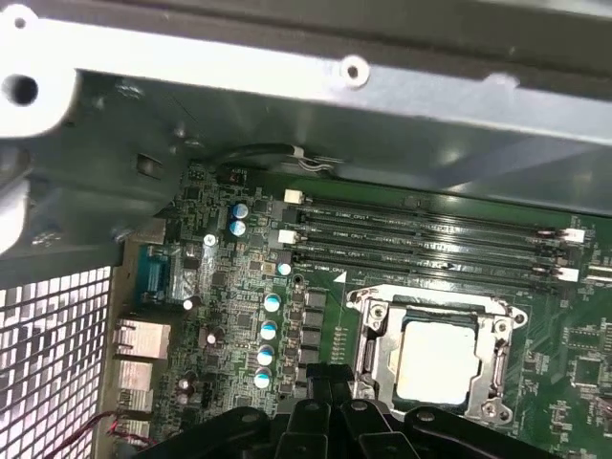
Question: How far away from the viewer does the surface at (605, 233) sit? Round it.
Answer: 21 centimetres.

Question: Is the separation between the surface at (76, 185) and the camera under 6 centimetres? Yes or no?
Answer: No.

Question: What's the camera's distance to the surface at (309, 220)? Round it.
Answer: 21 centimetres.

Question: Camera-to-surface at (438, 323) range? Round it.
Answer: 21 centimetres.

Question: How far back from the lens is the surface at (535, 316)? Round it.
Answer: 22 centimetres.

